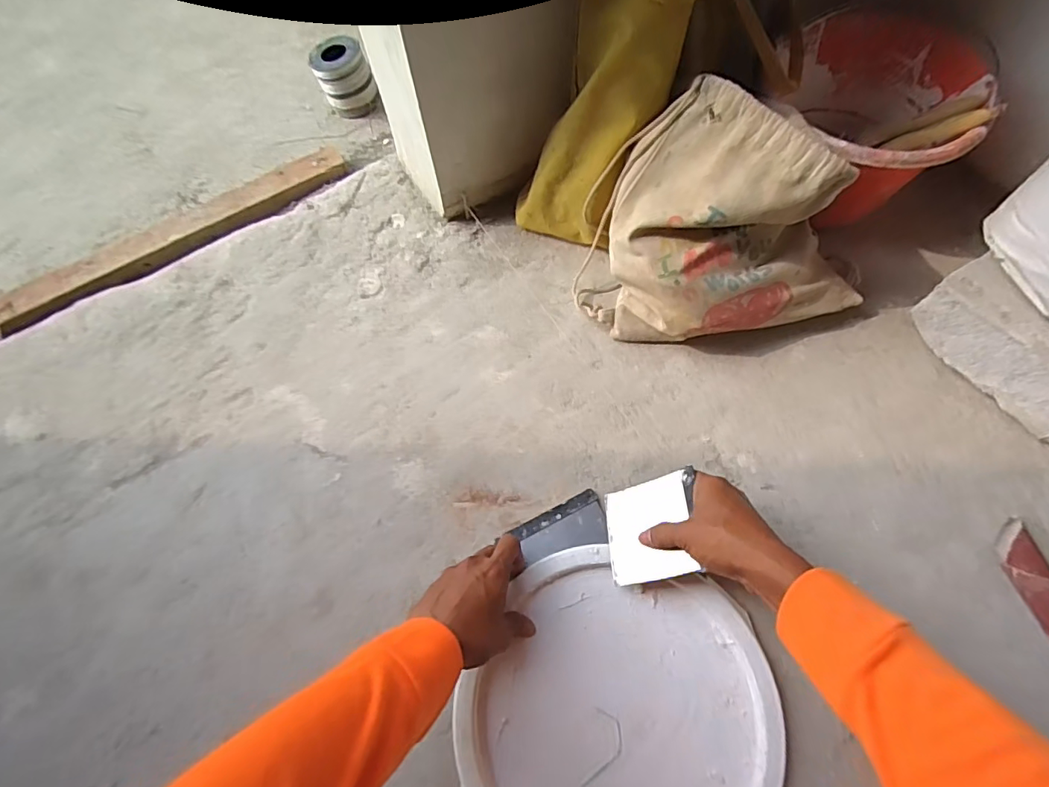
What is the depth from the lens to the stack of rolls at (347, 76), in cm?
86.2
